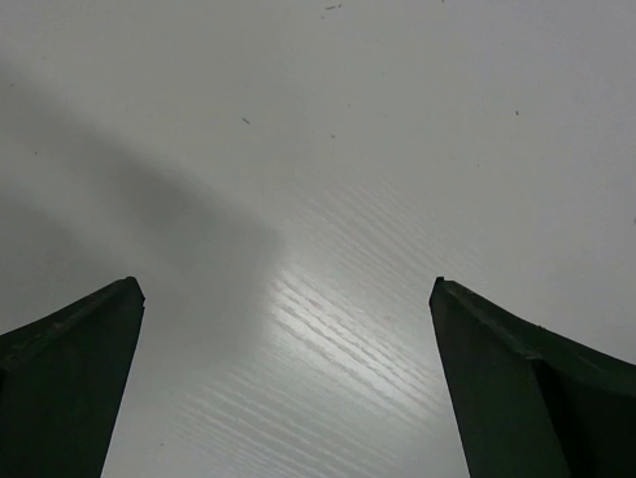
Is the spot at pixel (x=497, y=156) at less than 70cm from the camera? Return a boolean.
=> true
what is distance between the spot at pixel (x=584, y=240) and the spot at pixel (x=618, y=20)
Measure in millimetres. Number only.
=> 136
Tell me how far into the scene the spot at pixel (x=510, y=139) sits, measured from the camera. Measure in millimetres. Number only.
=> 281
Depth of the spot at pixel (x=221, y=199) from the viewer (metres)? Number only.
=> 0.231
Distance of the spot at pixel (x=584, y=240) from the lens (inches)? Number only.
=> 11.7
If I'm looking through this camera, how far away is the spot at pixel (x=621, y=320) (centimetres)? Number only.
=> 30.7
